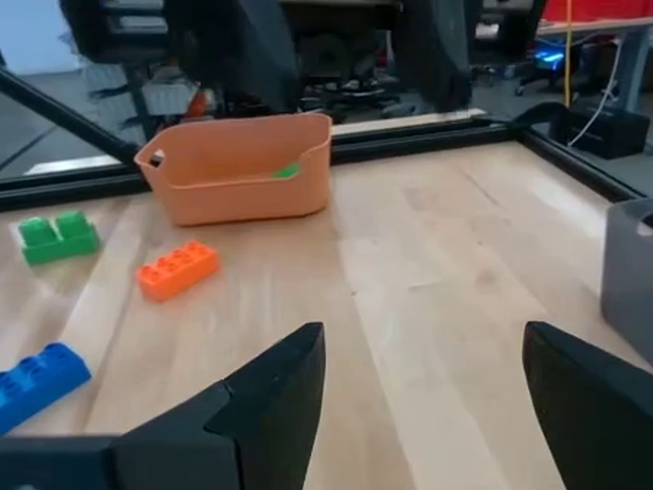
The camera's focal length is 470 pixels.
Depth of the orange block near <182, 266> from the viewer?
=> roughly 40.9 cm
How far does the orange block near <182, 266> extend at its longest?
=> roughly 6.8 cm
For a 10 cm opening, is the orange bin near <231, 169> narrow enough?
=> no
